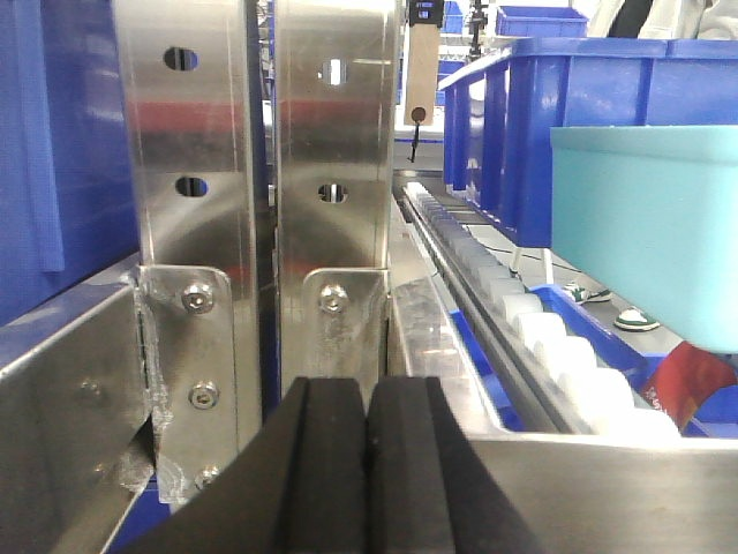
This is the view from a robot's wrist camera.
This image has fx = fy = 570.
Find which of the surface at (328, 447) and the surface at (486, 327) lies farther from the camera. Return JSON. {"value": "surface at (486, 327)"}
Is the surface at (24, 431) farther from the camera than the surface at (298, 156)? Return JSON. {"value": false}
Distance from camera: which is greater, the surface at (712, 270) or the surface at (610, 64)? Return JSON. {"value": "surface at (610, 64)"}
What's the distance between the surface at (23, 268) and the surface at (610, 64)? [cm] Return JSON. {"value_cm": 44}
For this image, determine the depth of the surface at (23, 268). [cm] Return JSON. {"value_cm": 25}
